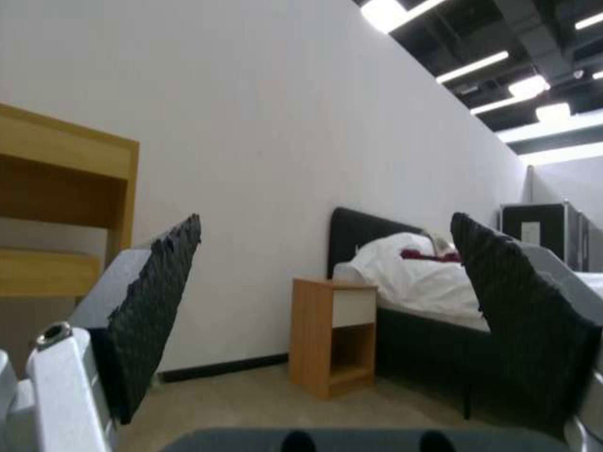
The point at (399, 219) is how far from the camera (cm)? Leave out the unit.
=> 275.0
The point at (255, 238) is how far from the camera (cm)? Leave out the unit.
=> 188.1
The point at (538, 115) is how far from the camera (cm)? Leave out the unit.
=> 590.7
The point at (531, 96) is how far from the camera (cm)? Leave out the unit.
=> 551.5
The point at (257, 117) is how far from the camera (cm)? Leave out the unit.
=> 189.0
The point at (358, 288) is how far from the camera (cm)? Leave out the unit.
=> 169.1
